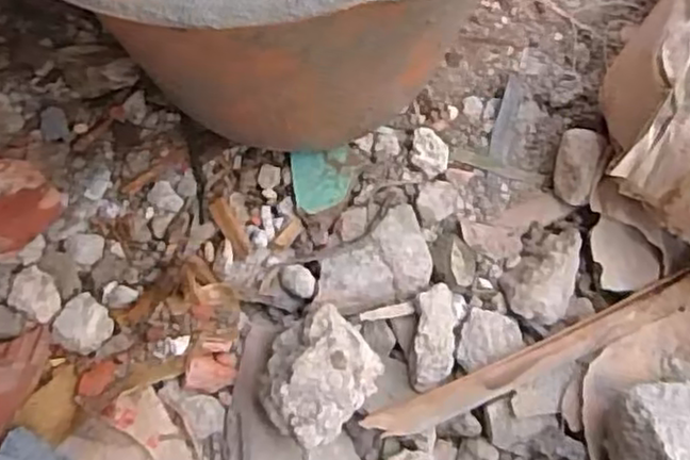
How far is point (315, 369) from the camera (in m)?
0.396
